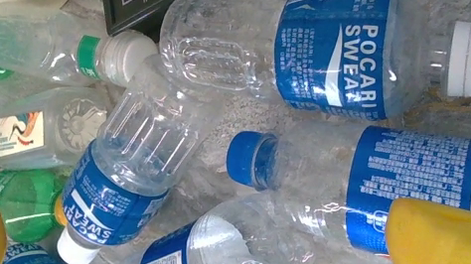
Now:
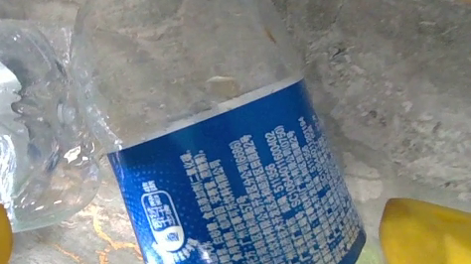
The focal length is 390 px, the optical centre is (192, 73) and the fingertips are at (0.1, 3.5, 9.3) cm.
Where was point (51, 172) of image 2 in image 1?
out of view
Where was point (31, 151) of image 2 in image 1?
out of view
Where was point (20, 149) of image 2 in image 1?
out of view
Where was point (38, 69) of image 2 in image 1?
[261, 224]
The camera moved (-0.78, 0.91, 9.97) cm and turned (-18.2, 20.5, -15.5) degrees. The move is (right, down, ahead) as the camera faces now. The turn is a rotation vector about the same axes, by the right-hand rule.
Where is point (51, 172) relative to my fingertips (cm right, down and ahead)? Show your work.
In image 1: out of view, so can't triangulate
Estimated depth ≈ 10.8 cm
Right of the camera = (x - centre x) * depth / focal length = (51 - 192) * 10.8 / 390 = -3.9 cm
Down from the camera = (y - centre y) * depth / focal length = (172 - 73) * 10.8 / 390 = 2.7 cm
From the fingertips = (right, down, depth) - fingertips = (-3.9, 2.7, 10.8) - (0.1, 3.5, 9.3) = (-4.0, -0.8, 1.5) cm
Would the fingertips close on that exact spot? no
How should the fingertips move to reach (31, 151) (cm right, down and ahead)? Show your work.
In image 1: out of view, so can't triangulate
Estimated depth ≈ 10.1 cm
Right of the camera = (x - centre x) * depth / focal length = (31 - 192) * 10.1 / 390 = -4.2 cm
Down from the camera = (y - centre y) * depth / focal length = (151 - 73) * 10.1 / 390 = 2.0 cm
From the fingertips = (right, down, depth) - fingertips = (-4.2, 2.0, 10.1) - (0.1, 3.5, 9.3) = (-4.3, -1.5, 0.8) cm
Would the fingertips close on that exact spot? maybe
